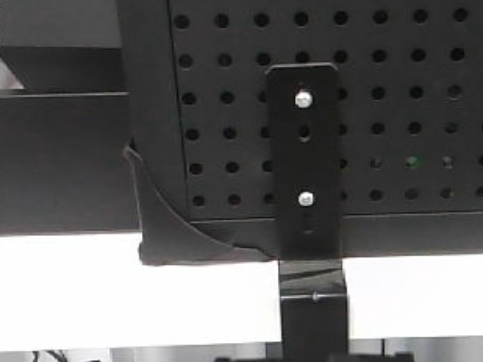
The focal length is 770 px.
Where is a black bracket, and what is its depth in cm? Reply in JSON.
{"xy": [304, 91], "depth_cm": 32.1}
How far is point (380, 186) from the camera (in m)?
0.345
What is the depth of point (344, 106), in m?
0.328
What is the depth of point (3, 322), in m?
0.346
